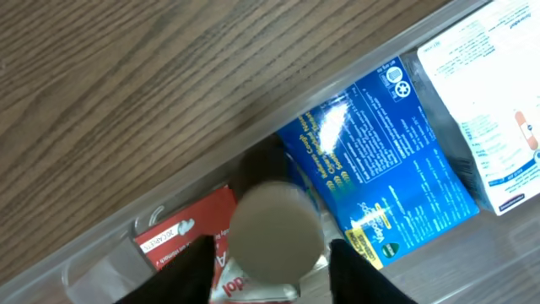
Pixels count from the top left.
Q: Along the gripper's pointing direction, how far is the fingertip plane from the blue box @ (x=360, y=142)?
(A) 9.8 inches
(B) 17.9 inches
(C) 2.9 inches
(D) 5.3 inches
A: C
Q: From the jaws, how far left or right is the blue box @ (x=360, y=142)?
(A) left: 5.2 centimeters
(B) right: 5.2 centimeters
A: B
